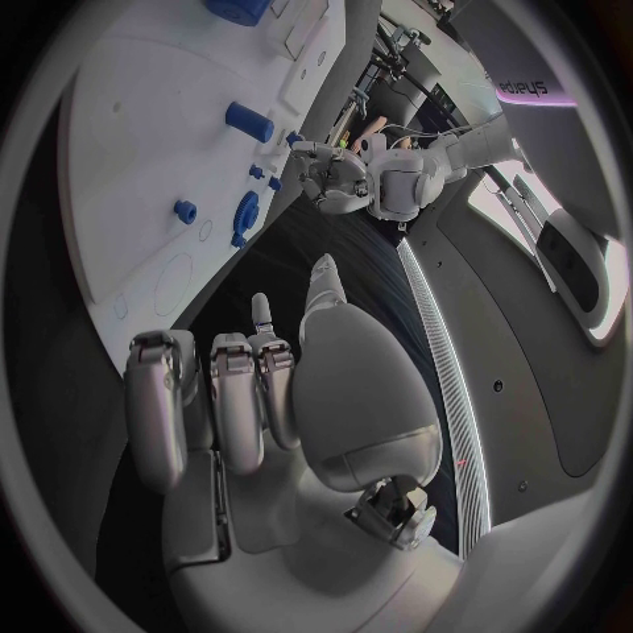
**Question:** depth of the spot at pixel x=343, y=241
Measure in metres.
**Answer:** Around 1.72 meters.

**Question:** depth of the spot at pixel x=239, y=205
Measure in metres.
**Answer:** Around 0.23 meters.

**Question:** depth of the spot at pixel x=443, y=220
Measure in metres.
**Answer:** Around 2.14 meters.

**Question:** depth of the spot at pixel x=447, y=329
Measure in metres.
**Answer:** Around 1.58 meters.

